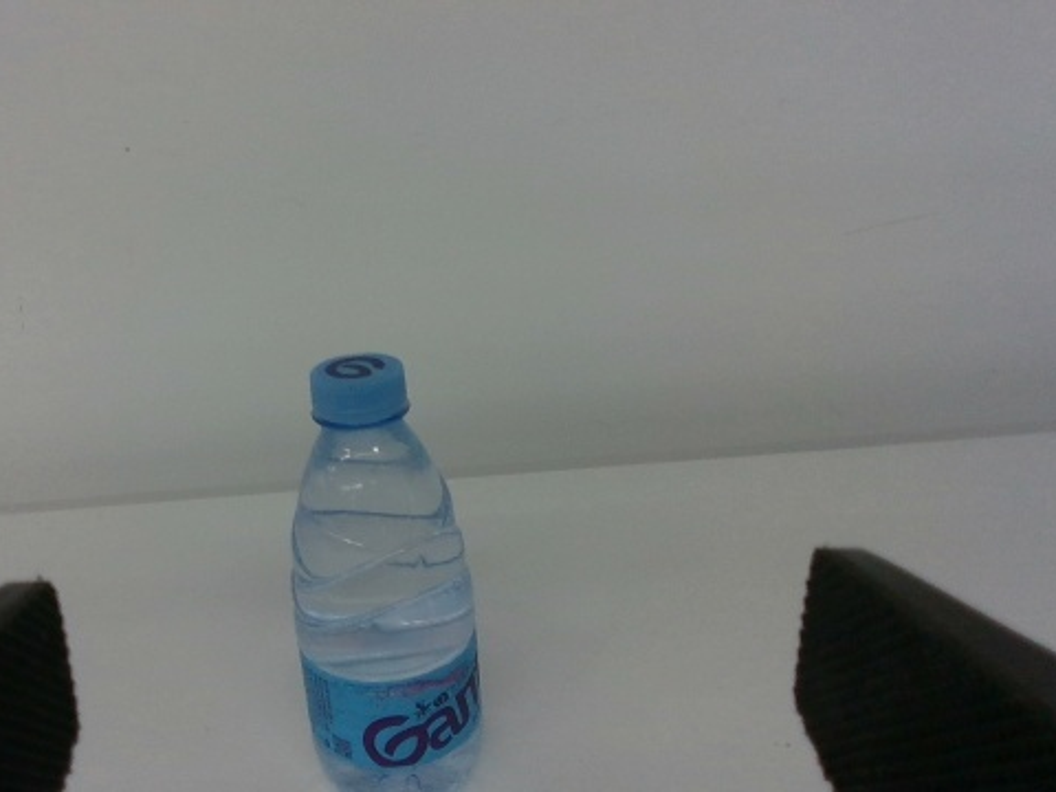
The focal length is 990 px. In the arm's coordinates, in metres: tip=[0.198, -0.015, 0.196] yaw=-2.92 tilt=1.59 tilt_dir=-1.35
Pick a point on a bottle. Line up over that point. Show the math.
Bottle: at (383, 581)
Spot straight below the gripper: below the image
Error right in the image: about -0.016 m
Error up in the image: about 0.181 m
Image right, in the arm's axes = (cos(yaw), sin(yaw)) = (cos(-2.92), sin(-2.92)) = (-0.976, -0.220)
Image up, in the arm's axes = (-sin(yaw), cos(yaw)) = (0.220, -0.976)
Move = error right * image right + error up * image up = -0.016 * (-0.976, -0.220) + 0.181 * (0.220, -0.976) = (0.055, -0.173) m
New position = tip + move = (0.198, -0.015) + (0.055, -0.173) = (0.253, -0.188) m
Length of the move = sqrt(0.055^2 + (-0.173)^2) = 0.182 m
Lined up already (within 0.02 m)? 0.182 >= 0.02, so no
